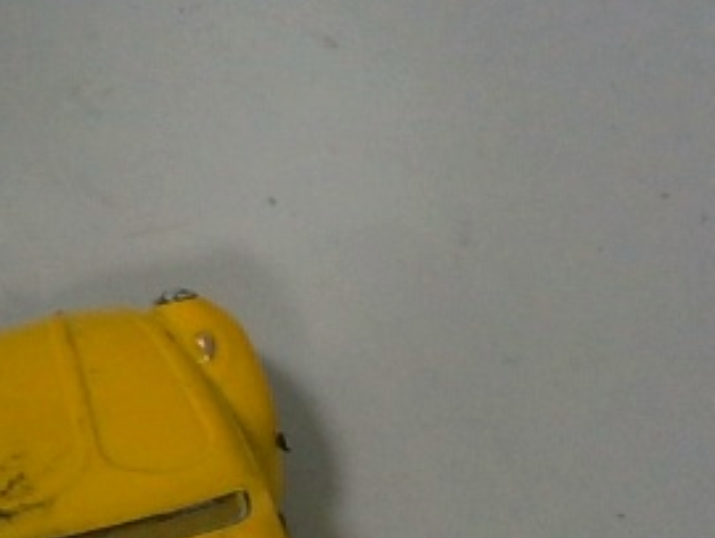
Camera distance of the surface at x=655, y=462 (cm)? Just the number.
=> 17.3
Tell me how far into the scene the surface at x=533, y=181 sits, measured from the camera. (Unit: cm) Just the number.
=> 19.3
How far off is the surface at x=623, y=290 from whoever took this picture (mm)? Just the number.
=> 186
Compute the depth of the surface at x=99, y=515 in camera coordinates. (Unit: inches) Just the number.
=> 4.3
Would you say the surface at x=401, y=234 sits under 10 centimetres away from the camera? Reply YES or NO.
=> NO.
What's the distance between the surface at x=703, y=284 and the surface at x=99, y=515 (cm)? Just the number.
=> 12.0
